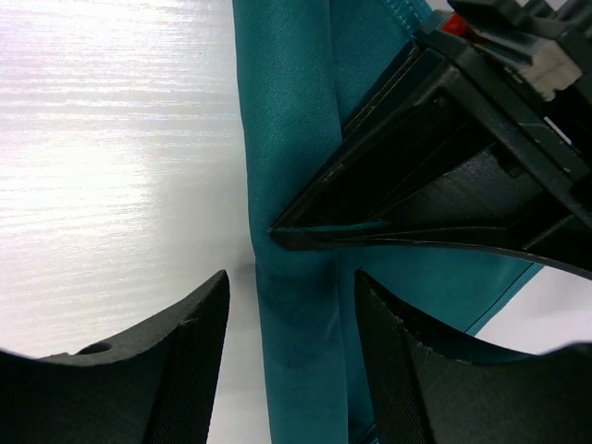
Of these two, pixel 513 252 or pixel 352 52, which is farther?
pixel 352 52

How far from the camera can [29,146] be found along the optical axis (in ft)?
0.413

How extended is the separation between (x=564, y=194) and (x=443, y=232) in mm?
37

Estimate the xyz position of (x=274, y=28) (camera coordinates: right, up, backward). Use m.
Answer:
(-0.006, 0.062, -0.114)

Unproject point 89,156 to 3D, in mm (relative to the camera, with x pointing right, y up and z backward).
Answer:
(-75, 24, -131)

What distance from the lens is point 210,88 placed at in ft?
0.436

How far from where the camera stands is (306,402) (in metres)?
0.166

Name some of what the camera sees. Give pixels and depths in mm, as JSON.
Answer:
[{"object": "table", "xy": [111, 139], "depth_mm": 131}]

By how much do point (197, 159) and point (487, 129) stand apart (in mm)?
100

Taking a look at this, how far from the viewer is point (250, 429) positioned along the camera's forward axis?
0.192 m

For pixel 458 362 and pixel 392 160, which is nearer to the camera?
pixel 458 362

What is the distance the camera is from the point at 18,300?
142 mm

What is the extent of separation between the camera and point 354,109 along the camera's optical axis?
145mm

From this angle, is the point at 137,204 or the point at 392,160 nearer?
the point at 392,160

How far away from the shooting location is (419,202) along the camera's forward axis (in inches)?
4.65

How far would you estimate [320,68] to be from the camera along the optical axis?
0.122 metres

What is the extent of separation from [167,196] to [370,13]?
10.5 cm
